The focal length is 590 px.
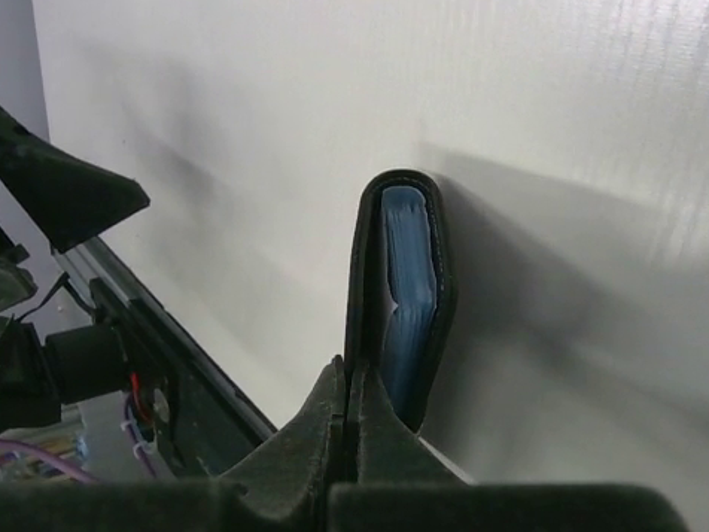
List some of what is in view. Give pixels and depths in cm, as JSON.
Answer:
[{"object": "blue-grey inner sleeves", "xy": [404, 282], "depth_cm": 14.5}]

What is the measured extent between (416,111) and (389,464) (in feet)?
0.459

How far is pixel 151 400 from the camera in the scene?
0.494 m

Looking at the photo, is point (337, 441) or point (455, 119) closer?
point (337, 441)

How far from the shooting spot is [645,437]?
0.148 metres

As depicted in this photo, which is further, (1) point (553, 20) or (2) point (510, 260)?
(2) point (510, 260)

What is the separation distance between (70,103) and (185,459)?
335 mm

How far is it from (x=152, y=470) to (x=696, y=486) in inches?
20.46

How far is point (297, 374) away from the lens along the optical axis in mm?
295

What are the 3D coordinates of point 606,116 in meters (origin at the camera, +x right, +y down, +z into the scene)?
(0.062, -0.037, 0.144)

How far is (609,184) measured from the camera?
0.146 metres

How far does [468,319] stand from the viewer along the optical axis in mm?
193

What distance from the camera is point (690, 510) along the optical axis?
0.141 m

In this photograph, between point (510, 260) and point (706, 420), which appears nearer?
point (706, 420)

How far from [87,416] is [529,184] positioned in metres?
0.742

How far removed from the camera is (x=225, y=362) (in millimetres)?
366

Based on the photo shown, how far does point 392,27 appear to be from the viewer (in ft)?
0.653

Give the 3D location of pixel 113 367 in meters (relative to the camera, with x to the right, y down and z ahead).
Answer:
(-0.204, 0.086, 0.499)
